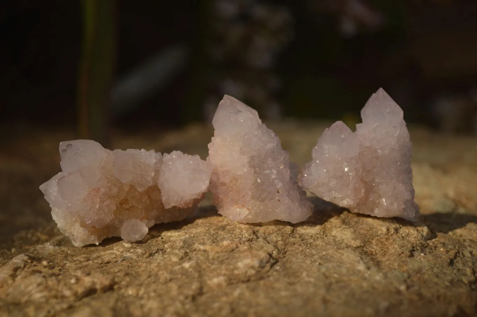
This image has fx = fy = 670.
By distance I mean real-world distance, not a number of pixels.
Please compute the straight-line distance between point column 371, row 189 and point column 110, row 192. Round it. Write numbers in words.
Eight centimetres
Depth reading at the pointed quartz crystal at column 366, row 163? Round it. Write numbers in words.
Twenty-one centimetres
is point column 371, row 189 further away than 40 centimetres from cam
No
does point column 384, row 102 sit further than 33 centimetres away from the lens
No
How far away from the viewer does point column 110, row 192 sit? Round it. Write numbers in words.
Twenty-one centimetres
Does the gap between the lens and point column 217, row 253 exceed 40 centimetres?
No
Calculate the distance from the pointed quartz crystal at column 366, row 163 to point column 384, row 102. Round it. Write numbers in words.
Two centimetres
